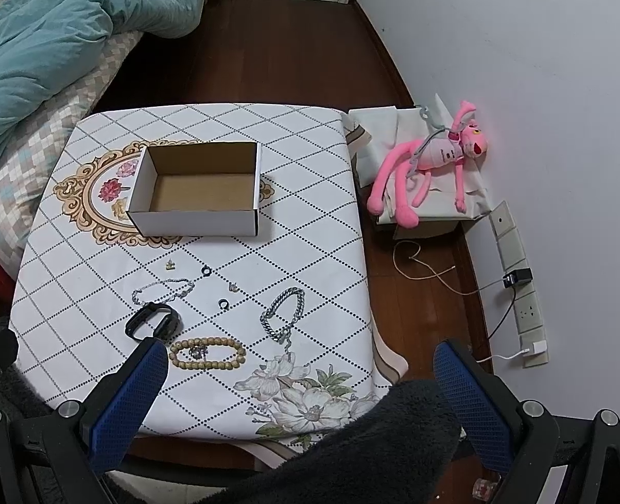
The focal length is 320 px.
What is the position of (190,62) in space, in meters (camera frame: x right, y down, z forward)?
(-0.586, -0.943, 1.295)

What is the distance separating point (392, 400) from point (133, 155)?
567 mm

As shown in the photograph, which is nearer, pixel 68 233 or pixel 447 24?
pixel 68 233

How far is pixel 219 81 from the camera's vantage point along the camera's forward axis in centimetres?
124.6

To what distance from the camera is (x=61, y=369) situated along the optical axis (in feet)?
1.07

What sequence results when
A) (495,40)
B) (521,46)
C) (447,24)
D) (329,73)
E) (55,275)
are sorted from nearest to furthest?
(55,275) < (521,46) < (495,40) < (447,24) < (329,73)

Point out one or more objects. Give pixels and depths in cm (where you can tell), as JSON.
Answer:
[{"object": "thin silver chain", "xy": [162, 290]}, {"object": "black band", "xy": [153, 320]}, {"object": "dark fleece garment", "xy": [304, 476]}, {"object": "pink plush toy", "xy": [432, 162], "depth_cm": 85.6}, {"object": "thick silver chain", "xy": [283, 314]}, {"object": "wooden bead bracelet", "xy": [207, 353]}]

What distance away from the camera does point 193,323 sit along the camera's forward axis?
0.39 metres

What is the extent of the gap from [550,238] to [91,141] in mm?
1013

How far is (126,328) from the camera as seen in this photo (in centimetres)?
36.5

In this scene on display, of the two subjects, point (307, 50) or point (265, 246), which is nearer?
point (265, 246)

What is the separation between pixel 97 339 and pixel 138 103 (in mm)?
1191

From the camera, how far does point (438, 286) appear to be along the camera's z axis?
950 millimetres

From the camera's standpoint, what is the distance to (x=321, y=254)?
45.6cm

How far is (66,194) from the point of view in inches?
17.30

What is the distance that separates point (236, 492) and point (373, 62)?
1.80m

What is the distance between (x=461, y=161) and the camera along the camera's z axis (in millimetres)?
836

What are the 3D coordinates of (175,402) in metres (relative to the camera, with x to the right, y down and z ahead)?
(-0.167, 0.190, 0.343)
